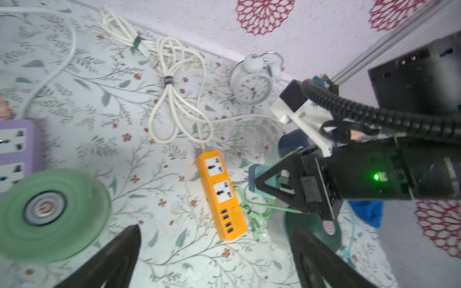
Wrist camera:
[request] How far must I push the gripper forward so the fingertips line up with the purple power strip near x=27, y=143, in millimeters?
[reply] 143
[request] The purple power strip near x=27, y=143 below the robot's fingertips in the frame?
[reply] No.
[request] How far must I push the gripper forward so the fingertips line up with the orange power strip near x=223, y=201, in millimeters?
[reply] 162
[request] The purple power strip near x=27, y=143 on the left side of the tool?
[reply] Yes.
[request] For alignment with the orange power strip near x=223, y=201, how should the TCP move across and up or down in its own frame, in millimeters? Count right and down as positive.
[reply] (8, 142)
